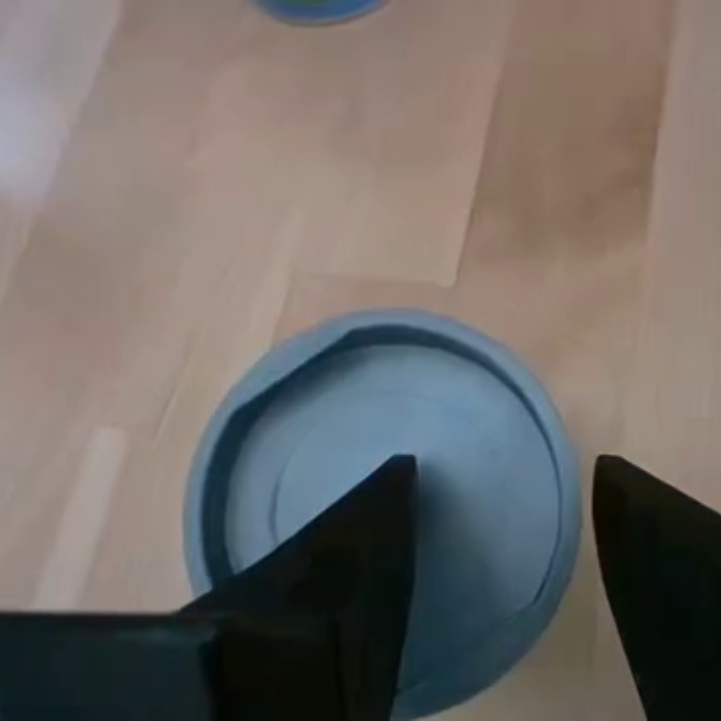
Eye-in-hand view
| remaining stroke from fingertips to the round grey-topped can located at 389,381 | 0.01 metres. |
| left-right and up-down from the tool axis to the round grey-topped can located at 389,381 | Left 0.02 metres and up 0.01 metres. |
